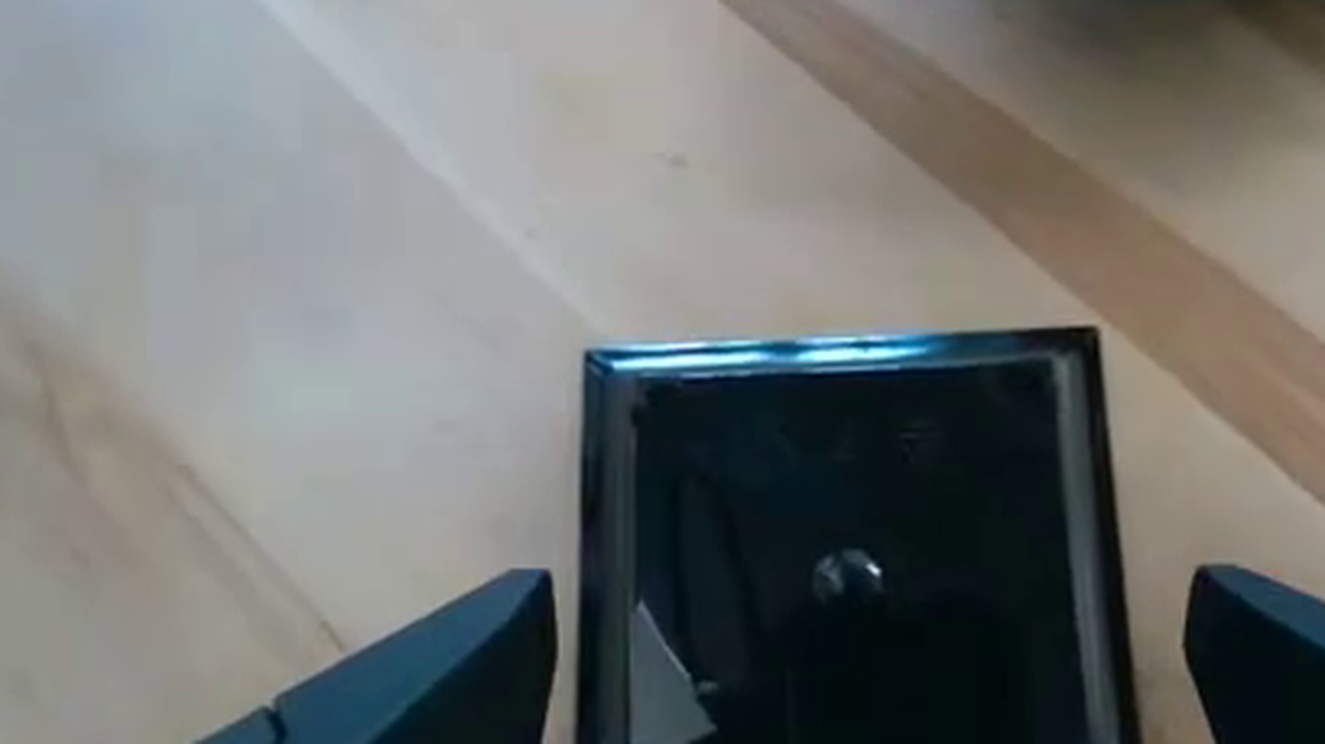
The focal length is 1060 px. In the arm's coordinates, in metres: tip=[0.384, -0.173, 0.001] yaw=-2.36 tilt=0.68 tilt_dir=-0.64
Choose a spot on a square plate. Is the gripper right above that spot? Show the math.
Square plate: at (858, 700)
Where the gripper would land: (898, 616)
Error right in the picture ~ -0.004 m
Error up in the picture ~ -0.009 m
Picture right, in the arm's axes = (cos(yaw), sin(yaw)) = (cos(-2.36), sin(-2.36)) = (-0.710, -0.704)
Picture up, in the arm's axes = (-sin(yaw), cos(yaw)) = (0.704, -0.710)
Move = error right * picture right + error up * picture up = -0.004 * (-0.710, -0.704) + (-0.009) * (0.704, -0.710) = (-0.003, 0.009) m
New position = tip + move = (0.384, -0.173) + (-0.003, 0.009) = (0.381, -0.164) m
Distance to move = sqrt((-0.003)**2 + 0.009**2) = 0.009 m
Lined up (within 0.02 m)? 0.009 < 0.02, so yes
